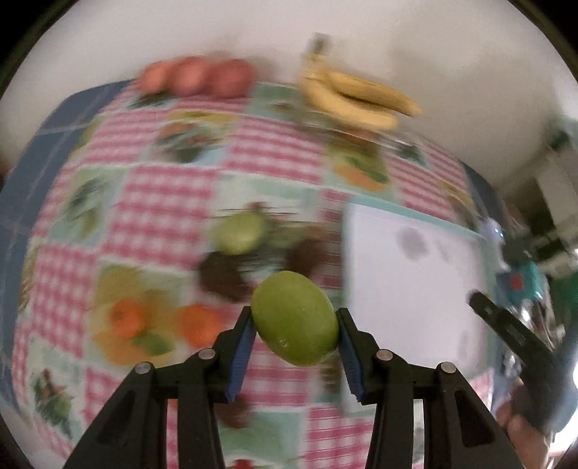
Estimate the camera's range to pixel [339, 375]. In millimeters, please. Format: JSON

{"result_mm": 200}

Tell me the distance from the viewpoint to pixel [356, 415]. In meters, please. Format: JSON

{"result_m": 0.188}

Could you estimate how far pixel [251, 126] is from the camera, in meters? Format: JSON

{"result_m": 0.277}

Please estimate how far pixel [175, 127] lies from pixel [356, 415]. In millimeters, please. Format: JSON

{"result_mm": 433}

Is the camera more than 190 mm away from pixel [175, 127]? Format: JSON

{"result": true}

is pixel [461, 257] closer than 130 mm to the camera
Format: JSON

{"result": false}

